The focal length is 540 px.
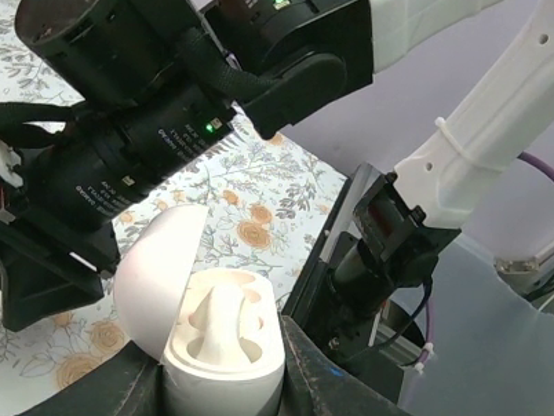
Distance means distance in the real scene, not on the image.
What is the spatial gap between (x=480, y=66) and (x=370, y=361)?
412 mm

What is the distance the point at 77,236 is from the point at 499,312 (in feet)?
1.952

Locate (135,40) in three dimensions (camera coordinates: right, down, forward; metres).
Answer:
(-0.063, -0.074, 0.242)

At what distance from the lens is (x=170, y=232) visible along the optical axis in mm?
107

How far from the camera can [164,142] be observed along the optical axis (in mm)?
286

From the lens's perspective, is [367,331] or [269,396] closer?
[269,396]

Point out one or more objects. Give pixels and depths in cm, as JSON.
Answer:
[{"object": "open charging case", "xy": [219, 356], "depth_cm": 9.7}]

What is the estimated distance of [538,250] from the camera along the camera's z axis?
2.631ft

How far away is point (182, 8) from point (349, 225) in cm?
47.1

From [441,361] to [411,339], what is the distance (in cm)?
4.2

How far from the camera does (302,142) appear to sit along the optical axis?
0.836 m

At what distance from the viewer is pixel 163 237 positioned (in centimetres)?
10.5

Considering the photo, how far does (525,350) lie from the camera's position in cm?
68.4

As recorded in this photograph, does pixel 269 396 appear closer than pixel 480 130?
Yes

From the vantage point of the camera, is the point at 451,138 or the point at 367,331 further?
the point at 367,331

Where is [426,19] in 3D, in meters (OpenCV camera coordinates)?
(0.077, -0.097, 0.299)

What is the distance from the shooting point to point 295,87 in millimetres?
272

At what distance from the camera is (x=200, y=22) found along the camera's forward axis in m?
0.256
